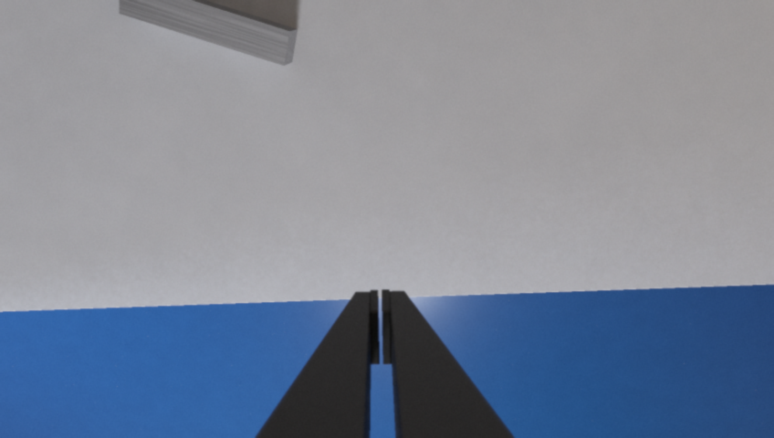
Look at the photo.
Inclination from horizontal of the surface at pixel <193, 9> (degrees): 0
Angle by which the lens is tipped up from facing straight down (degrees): 28
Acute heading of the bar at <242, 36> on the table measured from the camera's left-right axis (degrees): 15
